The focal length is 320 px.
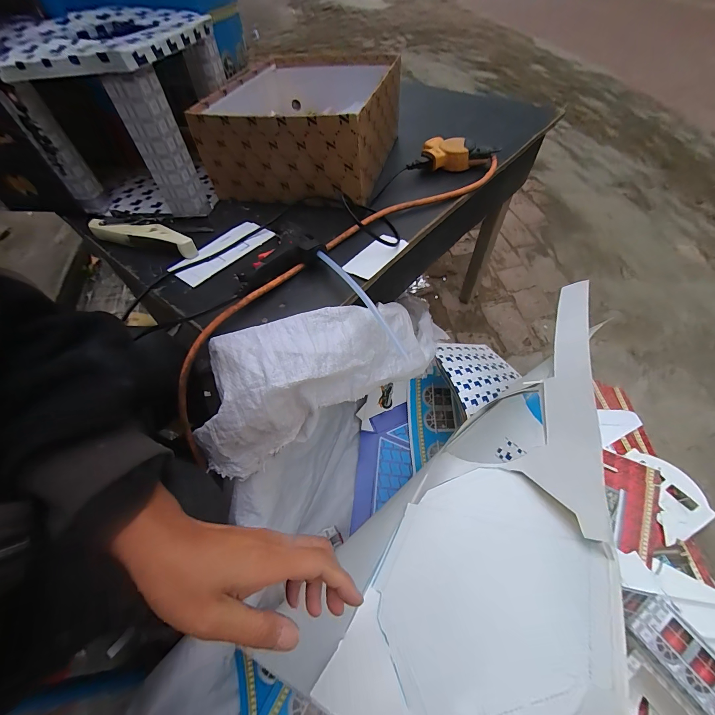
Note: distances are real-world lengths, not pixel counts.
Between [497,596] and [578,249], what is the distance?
1.164 m

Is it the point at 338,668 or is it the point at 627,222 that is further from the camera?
the point at 627,222

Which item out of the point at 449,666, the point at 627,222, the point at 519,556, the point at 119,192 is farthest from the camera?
the point at 627,222

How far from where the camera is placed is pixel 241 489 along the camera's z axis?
37.3cm

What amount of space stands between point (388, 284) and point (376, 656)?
474 millimetres

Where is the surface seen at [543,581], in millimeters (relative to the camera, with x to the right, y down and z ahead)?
(187, 225, 320)

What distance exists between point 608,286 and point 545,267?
190 mm

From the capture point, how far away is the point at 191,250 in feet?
1.353

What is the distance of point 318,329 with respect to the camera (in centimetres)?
33.8

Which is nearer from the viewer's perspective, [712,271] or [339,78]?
[339,78]

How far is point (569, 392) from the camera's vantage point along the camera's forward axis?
434 mm

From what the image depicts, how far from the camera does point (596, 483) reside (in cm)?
34.9

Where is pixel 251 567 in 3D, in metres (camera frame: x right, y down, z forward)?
(-0.070, 0.139, 0.210)

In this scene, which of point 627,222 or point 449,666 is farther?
point 627,222

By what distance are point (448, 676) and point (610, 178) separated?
6.085 ft

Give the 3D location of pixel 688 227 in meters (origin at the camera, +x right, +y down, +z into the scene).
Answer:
(1.266, -0.496, 1.215)

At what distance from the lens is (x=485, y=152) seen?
1.596 feet

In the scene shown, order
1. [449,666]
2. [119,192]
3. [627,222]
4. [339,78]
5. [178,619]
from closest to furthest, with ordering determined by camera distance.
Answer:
[178,619]
[449,666]
[119,192]
[339,78]
[627,222]

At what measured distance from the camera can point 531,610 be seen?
0.304 meters

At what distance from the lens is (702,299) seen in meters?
0.989

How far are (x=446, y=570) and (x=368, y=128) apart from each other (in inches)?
21.73

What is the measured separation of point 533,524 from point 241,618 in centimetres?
32.2

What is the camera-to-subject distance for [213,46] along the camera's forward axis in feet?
1.507
